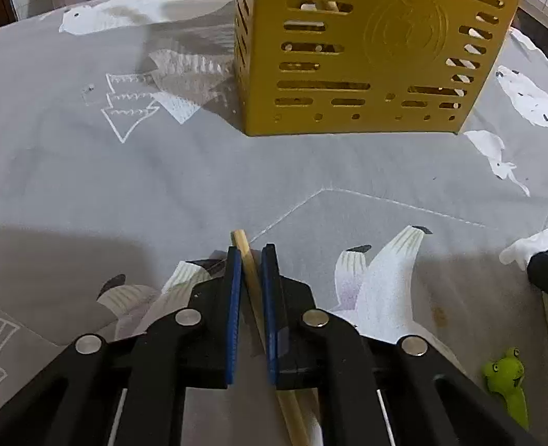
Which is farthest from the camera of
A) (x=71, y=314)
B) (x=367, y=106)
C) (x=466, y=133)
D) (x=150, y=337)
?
(x=466, y=133)

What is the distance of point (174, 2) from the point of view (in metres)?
0.237

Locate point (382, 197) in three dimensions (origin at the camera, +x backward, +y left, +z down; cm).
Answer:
(-15.5, -5.5, -1.2)

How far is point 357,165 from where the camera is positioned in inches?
6.46

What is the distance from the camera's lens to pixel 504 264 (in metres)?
0.142

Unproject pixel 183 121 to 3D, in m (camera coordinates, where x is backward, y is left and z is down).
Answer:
(-0.165, 0.050, -0.055)

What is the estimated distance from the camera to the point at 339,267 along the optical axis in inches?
5.30

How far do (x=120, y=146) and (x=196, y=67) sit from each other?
0.080 metres

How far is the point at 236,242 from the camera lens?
0.133m

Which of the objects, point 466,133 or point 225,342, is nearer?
point 225,342

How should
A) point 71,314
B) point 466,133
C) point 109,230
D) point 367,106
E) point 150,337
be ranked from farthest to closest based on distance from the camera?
point 466,133 > point 367,106 > point 109,230 > point 71,314 > point 150,337

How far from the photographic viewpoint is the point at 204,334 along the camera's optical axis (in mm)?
74

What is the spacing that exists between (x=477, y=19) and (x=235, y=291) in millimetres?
174

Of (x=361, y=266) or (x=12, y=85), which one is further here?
(x=12, y=85)

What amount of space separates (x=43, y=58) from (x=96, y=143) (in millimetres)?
129

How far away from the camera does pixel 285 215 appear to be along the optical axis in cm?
14.5

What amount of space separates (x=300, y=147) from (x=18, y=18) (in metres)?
1.499

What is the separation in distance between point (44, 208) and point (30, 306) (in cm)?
5.0

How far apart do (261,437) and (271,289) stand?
2.36 inches

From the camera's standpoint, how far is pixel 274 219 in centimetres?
14.3

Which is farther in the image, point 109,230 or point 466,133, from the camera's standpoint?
point 466,133

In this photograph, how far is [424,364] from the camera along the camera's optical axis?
0.060 metres

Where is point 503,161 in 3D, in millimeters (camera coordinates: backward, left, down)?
(-182, -164, -36)
